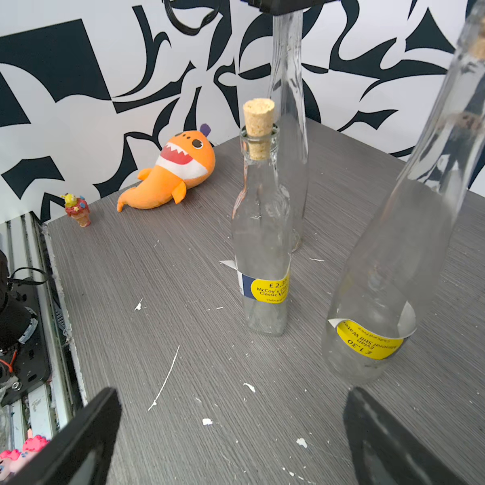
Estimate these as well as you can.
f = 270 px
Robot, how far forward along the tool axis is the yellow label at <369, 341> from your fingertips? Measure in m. approximately 0.114 m
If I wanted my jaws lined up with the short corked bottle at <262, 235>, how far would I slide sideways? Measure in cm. right: 2.1 cm
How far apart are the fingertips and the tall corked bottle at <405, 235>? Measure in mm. approximately 147 mm
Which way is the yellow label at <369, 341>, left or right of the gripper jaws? right
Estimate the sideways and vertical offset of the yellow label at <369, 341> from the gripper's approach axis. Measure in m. right: 0.113 m, down: 0.087 m
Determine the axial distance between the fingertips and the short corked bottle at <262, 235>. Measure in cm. approximately 15.7 cm
